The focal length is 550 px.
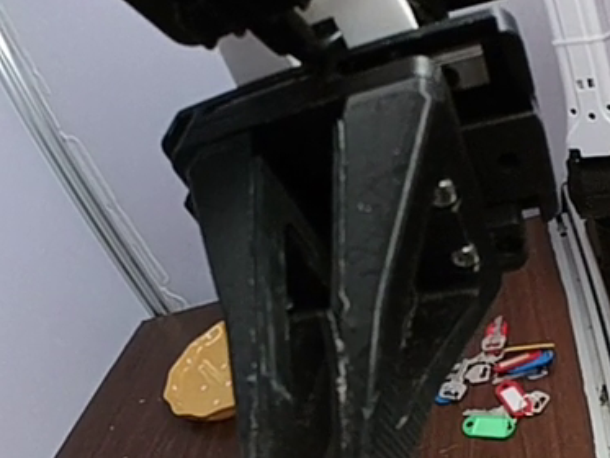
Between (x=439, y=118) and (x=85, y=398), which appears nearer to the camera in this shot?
(x=439, y=118)

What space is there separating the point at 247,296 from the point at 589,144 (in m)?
0.432

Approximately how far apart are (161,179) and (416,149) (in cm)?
81.9

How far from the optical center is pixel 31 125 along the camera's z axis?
0.854 meters

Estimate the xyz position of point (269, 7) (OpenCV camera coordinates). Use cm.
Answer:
(-0.7, -4.2, 9.8)

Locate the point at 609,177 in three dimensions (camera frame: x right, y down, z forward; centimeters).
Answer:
(26.7, -4.8, 43.4)

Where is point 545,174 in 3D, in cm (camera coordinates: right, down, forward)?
(6.0, -1.4, 13.0)

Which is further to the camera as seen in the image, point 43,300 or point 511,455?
point 43,300

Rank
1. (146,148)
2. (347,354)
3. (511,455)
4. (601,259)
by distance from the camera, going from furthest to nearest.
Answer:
(146,148) > (601,259) > (511,455) > (347,354)

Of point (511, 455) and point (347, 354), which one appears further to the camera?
point (511, 455)

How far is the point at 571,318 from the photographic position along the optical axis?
0.502 metres

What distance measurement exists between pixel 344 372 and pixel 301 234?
0.039 metres

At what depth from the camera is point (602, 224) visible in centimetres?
48.1

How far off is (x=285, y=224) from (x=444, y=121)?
0.040 meters

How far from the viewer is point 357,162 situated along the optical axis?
106 mm

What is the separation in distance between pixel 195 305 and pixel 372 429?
3.134ft

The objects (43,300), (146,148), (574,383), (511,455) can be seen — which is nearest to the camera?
(511,455)

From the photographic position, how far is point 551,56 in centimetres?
60.8

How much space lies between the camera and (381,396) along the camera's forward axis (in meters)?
0.093

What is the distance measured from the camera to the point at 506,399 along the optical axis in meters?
0.451

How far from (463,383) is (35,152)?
2.498 ft

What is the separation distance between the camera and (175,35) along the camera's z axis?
10.5cm

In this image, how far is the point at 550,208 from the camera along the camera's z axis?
13.8 centimetres
